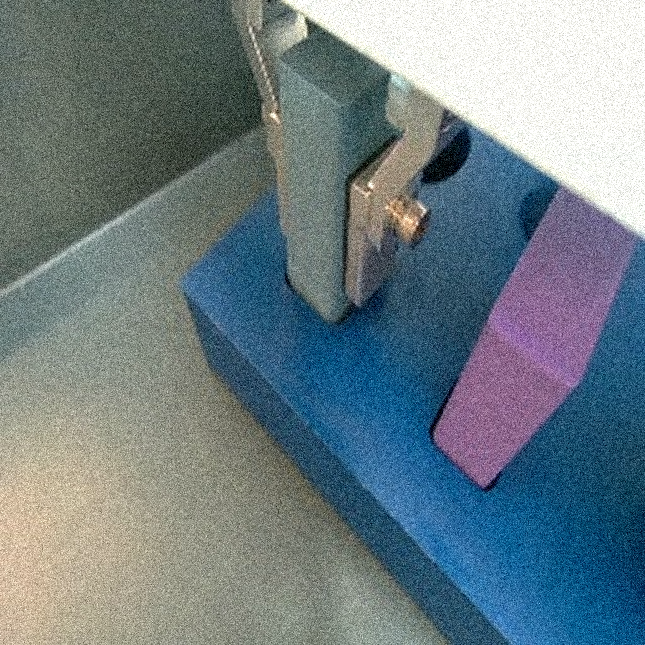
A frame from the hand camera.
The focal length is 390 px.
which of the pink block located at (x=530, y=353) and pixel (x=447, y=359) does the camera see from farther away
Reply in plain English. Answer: Looks like pixel (x=447, y=359).
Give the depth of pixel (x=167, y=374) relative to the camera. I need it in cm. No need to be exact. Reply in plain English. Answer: Roughly 20 cm from the viewpoint.
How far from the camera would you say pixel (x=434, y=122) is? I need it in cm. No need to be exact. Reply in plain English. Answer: Approximately 10 cm.
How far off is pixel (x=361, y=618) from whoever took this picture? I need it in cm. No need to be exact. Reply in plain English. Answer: 15 cm from the camera.
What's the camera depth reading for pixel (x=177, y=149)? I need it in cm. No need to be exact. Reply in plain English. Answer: 25 cm.
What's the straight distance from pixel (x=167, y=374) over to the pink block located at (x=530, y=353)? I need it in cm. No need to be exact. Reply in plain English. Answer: Somewhere around 16 cm.
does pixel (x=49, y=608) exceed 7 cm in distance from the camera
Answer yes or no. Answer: Yes
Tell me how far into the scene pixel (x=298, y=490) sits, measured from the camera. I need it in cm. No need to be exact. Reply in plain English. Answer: 17 cm or so.
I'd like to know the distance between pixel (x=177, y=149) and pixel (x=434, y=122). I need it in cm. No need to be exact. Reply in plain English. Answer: About 20 cm, straight-line.
